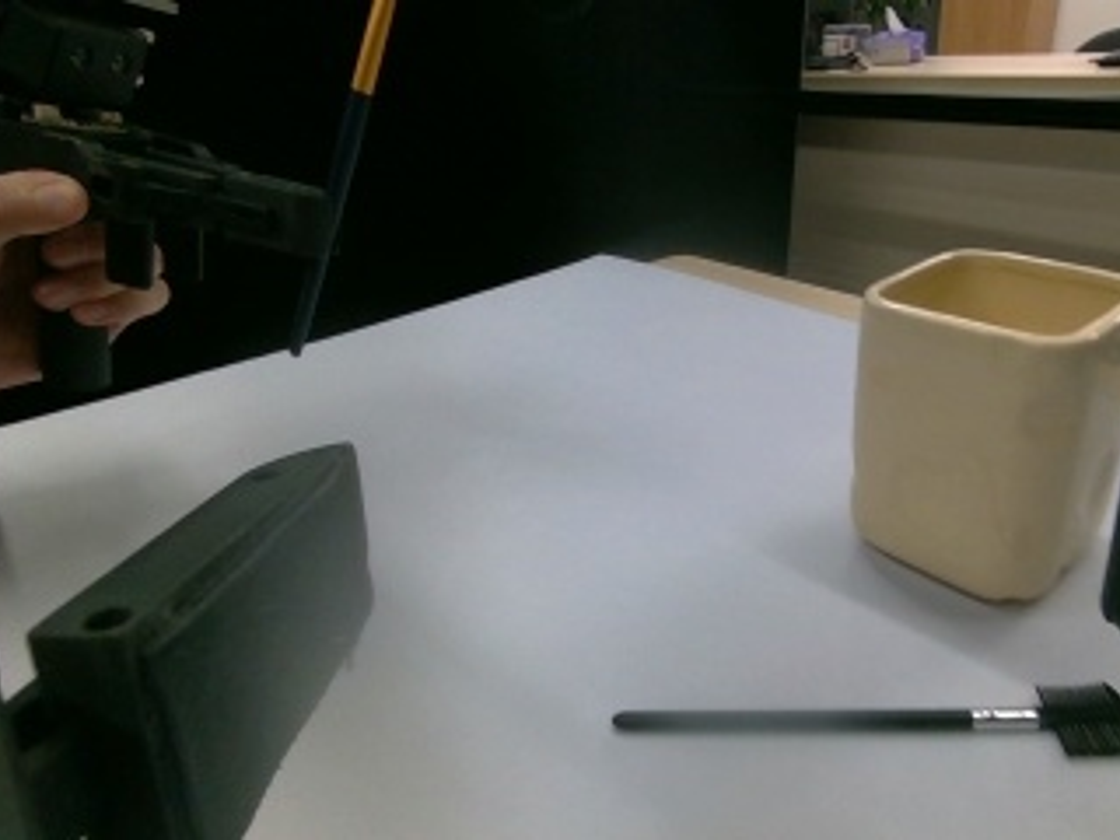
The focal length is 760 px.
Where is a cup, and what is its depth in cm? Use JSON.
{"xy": [1002, 334], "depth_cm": 23.7}
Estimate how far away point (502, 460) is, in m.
0.407
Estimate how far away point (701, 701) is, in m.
0.256
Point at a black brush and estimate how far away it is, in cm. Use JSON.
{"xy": [1083, 712], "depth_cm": 23.7}
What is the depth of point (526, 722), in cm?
25.2
